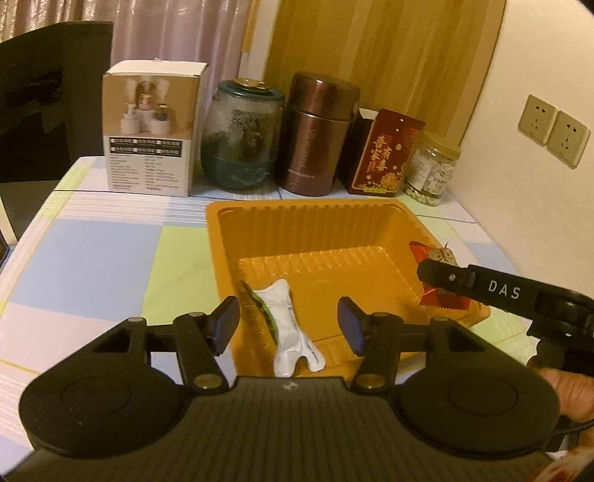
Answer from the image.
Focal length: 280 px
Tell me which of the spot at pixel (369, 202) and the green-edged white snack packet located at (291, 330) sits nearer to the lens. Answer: green-edged white snack packet located at (291, 330)
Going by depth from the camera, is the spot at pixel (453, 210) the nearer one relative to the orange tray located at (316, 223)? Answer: no
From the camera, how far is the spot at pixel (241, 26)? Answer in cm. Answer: 94
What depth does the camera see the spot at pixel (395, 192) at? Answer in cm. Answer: 53
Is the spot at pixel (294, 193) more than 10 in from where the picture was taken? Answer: yes
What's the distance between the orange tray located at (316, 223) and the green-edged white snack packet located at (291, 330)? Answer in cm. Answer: 15
